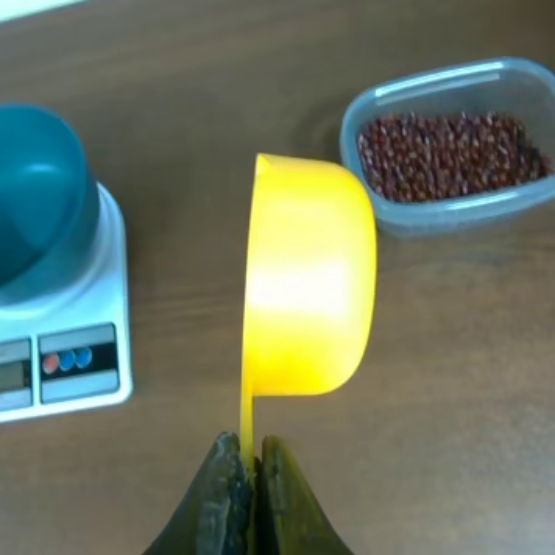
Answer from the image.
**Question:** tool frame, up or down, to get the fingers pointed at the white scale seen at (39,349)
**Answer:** You'd move down.

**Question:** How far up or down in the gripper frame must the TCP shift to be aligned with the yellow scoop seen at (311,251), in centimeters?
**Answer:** Shift 3.3 centimeters up.

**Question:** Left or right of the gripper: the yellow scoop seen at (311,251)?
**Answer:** From what I can see, right.

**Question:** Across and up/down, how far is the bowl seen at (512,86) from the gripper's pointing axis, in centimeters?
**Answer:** Move 19.2 centimeters right and 4.2 centimeters up.

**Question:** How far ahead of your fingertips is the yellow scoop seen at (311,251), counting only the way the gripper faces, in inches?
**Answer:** About 0.9 inches along the axis.

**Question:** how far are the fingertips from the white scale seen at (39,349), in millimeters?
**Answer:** 364 millimeters from the fingertips.

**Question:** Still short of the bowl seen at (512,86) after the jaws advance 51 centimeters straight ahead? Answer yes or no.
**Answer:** no

